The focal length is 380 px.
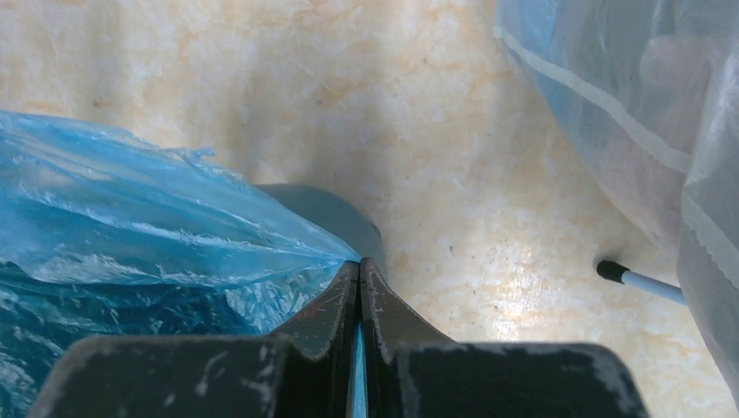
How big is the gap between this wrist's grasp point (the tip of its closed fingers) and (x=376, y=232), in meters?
0.287

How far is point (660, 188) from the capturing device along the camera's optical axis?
190 millimetres

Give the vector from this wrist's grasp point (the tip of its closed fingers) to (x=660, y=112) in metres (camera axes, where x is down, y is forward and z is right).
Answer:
(-0.068, 0.030, 0.143)

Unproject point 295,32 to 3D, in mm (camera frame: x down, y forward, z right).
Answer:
(-202, 423, -84)

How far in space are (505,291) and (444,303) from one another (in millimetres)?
69

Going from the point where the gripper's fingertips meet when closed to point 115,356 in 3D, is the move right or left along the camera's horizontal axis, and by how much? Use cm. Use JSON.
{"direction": "left", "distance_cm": 1.8}

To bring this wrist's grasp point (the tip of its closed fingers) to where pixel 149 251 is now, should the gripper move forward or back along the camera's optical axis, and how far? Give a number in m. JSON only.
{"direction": "forward", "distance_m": 0.037}

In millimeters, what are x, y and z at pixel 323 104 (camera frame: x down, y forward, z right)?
(-123, 430, -53)

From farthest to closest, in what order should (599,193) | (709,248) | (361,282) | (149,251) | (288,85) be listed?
(288,85) > (599,193) > (149,251) > (709,248) > (361,282)

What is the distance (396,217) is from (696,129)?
296 millimetres

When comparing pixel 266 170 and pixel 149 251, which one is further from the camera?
pixel 266 170

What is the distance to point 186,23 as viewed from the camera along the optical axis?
17.67 inches

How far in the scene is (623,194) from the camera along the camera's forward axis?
9.28 inches

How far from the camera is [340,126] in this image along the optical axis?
0.430 m

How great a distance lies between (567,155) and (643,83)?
0.691 feet

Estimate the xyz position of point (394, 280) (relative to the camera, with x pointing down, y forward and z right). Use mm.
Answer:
(81, 444, 29)

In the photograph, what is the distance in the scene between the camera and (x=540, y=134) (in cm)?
38.8

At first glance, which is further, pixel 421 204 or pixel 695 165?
pixel 421 204

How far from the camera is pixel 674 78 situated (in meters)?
0.168

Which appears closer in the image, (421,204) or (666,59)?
(666,59)

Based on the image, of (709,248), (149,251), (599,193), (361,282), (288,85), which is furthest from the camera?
(288,85)

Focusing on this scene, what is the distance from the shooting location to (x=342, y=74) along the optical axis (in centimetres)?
42.0

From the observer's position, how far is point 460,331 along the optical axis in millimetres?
437

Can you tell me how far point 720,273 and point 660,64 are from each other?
3.83 inches

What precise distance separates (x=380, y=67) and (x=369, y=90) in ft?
0.086

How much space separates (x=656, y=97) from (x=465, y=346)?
20.7 cm

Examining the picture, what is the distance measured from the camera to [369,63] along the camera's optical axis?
412 millimetres
